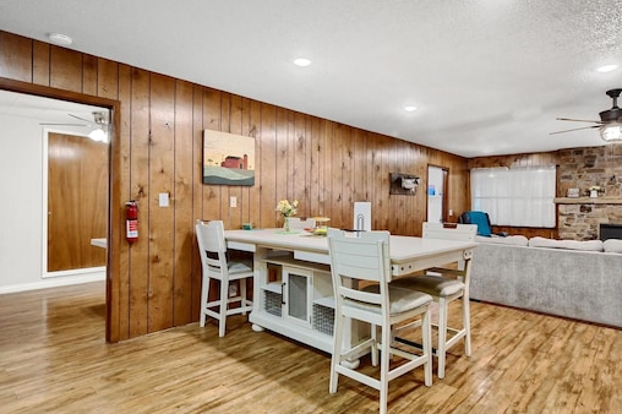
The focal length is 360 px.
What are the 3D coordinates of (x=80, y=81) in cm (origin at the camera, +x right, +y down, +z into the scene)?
(-184, -101, 310)

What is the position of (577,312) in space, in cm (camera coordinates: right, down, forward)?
(272, 108, 345)

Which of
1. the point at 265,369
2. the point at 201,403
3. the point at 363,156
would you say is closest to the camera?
the point at 201,403

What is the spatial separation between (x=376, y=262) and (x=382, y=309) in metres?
0.27

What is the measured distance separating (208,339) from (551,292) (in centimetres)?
346

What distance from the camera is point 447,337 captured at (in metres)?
3.06

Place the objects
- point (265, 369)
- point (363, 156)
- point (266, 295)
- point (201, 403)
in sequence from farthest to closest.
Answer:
1. point (363, 156)
2. point (266, 295)
3. point (265, 369)
4. point (201, 403)

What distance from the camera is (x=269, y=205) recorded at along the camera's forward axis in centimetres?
440

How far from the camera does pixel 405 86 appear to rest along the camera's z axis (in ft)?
12.0

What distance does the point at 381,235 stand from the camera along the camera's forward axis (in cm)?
195

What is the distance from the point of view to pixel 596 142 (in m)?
6.40

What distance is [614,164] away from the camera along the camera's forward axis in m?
6.64

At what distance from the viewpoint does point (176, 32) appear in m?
2.69

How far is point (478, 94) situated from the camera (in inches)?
151

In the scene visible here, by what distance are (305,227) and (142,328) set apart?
1814 mm

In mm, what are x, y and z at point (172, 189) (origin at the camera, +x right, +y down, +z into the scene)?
(-1322, -167, 3612)

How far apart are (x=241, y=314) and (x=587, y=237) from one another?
702 cm

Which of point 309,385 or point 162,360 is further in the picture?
point 162,360

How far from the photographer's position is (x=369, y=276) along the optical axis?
6.57 ft

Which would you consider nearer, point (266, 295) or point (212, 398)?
point (212, 398)

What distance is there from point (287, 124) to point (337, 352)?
3.13 m

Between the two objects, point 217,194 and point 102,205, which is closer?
point 217,194

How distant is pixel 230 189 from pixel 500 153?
6673 mm
